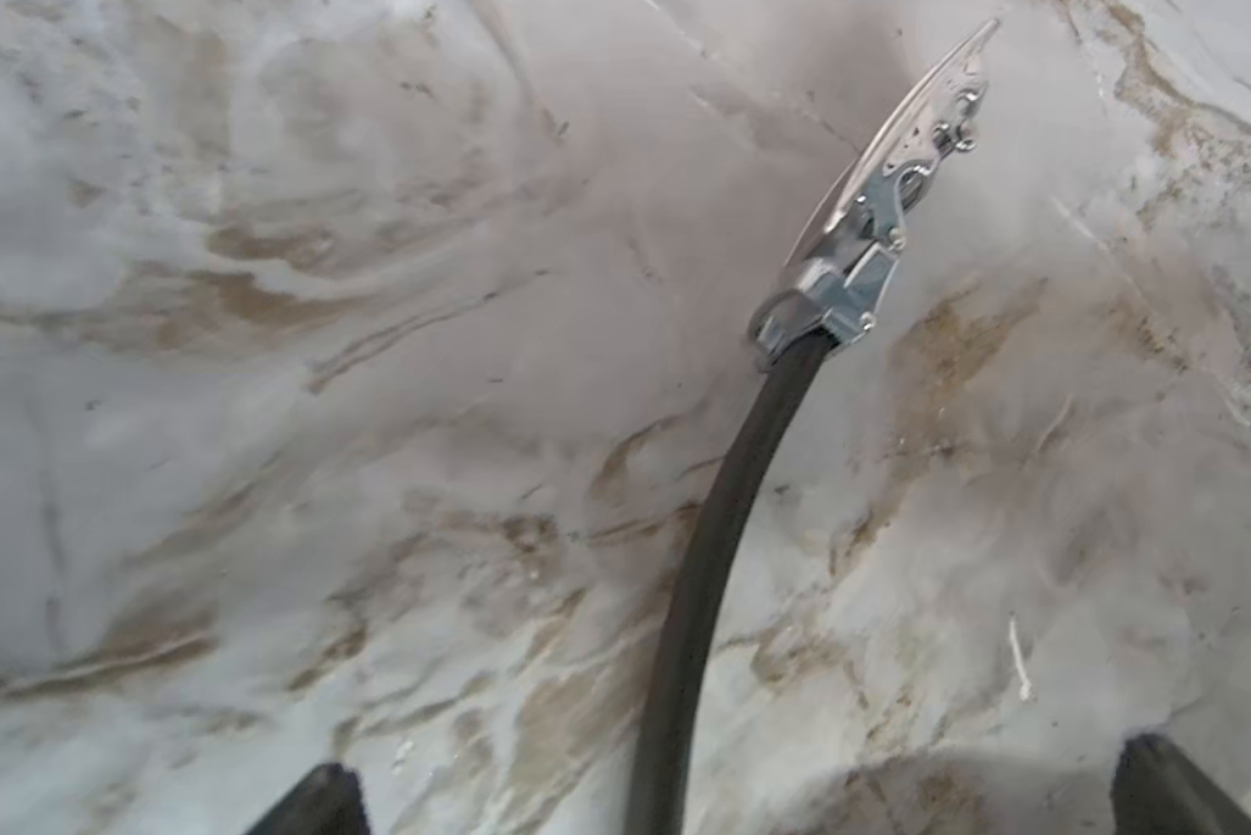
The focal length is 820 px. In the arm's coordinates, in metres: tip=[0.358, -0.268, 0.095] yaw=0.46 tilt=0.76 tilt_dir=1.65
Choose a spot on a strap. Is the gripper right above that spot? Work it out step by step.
Strap: at (686, 588)
Where the gripper would land: (584, 687)
Offset right in the image ≈ 0.020 m
Offset up in the image ≈ 0.018 m
Image right, in the arm's axes = (cos(yaw), sin(yaw)) = (cos(0.46), sin(0.46)) = (0.896, 0.444)
Image up, in the arm's axes = (-sin(yaw), cos(yaw)) = (-0.444, 0.896)
Move = offset right × image right + offset up × image up = 0.020 × (0.896, 0.444) + 0.018 × (-0.444, 0.896) = (0.010, 0.025) m
New position = tip + move = (0.358, -0.268) + (0.010, 0.025) = (0.368, -0.243) m
Length of the move = √(0.010² + 0.025²) = 0.027 m
Lined up (within 0.02 m)? 0.027 ≥ 0.02, so no
